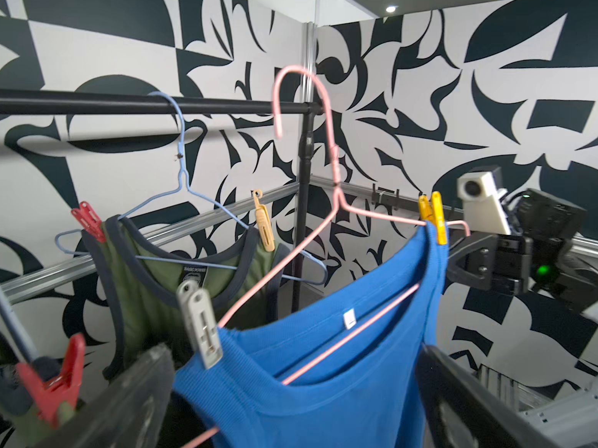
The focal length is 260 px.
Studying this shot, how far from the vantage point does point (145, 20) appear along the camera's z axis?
48.2cm

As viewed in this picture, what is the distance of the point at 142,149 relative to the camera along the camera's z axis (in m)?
0.546

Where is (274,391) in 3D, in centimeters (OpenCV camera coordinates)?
(-1.9, 12.1, 20.2)

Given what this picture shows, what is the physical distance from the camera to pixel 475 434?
67 millimetres

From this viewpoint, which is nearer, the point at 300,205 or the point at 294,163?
the point at 300,205

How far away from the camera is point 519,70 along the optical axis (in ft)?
1.948

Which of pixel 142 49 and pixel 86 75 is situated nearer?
pixel 86 75

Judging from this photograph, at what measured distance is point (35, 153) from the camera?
0.408 m

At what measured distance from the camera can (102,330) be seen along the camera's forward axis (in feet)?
1.926

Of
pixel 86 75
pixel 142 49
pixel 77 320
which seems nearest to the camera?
pixel 86 75

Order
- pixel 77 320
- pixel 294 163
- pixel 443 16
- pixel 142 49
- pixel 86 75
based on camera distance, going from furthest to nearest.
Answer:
pixel 294 163 > pixel 443 16 > pixel 77 320 > pixel 142 49 > pixel 86 75

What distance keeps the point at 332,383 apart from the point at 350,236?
77.7 cm

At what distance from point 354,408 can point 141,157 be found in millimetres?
585

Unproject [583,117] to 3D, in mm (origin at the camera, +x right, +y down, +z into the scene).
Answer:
(609, -215, 566)

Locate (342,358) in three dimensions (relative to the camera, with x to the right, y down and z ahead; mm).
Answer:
(40, 118, 246)

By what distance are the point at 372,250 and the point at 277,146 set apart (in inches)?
19.36

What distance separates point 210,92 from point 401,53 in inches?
20.87

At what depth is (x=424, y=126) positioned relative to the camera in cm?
73.4

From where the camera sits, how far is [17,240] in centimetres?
42.2

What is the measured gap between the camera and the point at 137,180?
0.558 m

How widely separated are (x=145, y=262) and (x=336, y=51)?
79.2 centimetres

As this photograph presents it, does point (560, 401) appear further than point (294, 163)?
No

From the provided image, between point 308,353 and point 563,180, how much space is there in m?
0.740
